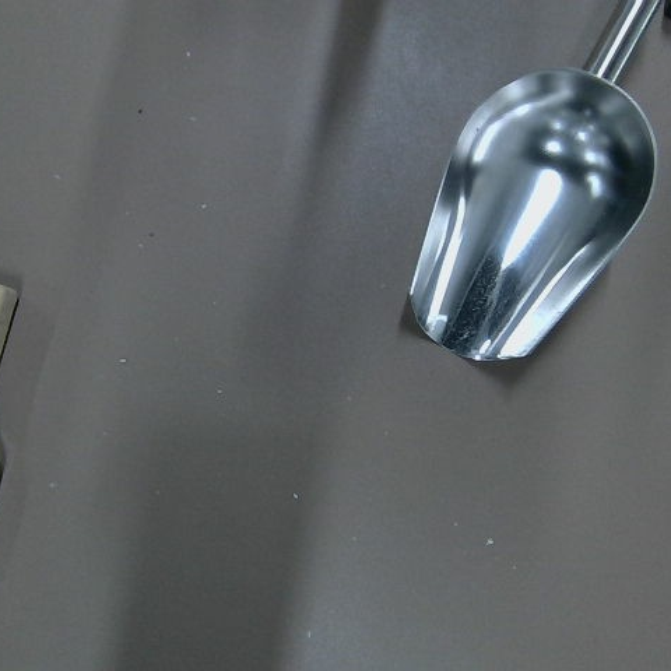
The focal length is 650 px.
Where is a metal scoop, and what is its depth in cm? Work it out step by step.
Location: (550, 174)
Endpoints: (436, 340), (623, 68)
Apparent size = sqrt((623 - 436)^2 + (340 - 68)^2) = 330 px
Physical size: about 16.5 cm
Depth = focal length * physical size / apparent size = 650 * 16.5 / 330 = 32.5 cm
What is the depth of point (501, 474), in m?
0.338
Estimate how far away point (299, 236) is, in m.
0.357
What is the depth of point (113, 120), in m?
0.369
